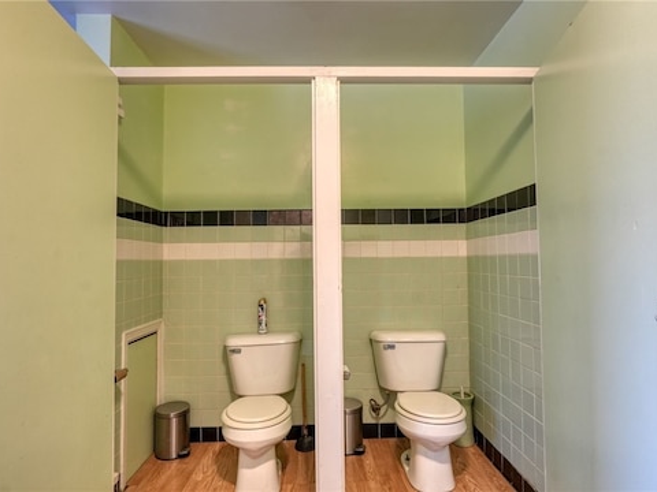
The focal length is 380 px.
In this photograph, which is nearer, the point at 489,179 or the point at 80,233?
the point at 80,233

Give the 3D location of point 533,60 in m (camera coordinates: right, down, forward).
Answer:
(0.90, -0.81, 1.69)

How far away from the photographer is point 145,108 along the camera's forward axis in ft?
7.04

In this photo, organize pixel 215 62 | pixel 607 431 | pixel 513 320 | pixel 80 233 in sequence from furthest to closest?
pixel 215 62 → pixel 513 320 → pixel 80 233 → pixel 607 431

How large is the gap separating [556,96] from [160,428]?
246 centimetres

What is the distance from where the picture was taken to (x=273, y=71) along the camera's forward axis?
1.41 metres

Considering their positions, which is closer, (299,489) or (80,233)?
(80,233)

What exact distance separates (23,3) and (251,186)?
4.94ft

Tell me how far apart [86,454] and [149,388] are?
943 mm

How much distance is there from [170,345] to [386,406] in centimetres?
139

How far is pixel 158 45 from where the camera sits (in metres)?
2.06

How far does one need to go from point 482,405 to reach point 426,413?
23.8 inches

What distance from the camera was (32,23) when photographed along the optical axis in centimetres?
103

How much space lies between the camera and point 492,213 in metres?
2.05

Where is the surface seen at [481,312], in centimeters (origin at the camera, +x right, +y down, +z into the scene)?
(88, 38, 223)

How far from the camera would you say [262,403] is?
1.96m

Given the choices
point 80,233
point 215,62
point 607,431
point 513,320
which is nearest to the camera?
point 607,431

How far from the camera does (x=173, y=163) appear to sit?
243cm

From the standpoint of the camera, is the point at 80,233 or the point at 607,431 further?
the point at 80,233

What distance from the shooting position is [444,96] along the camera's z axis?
2.50 meters

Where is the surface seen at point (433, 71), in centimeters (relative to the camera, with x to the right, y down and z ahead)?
(39, -65, 144)

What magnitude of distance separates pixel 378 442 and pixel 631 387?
1.68m

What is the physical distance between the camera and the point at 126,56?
76.3 inches
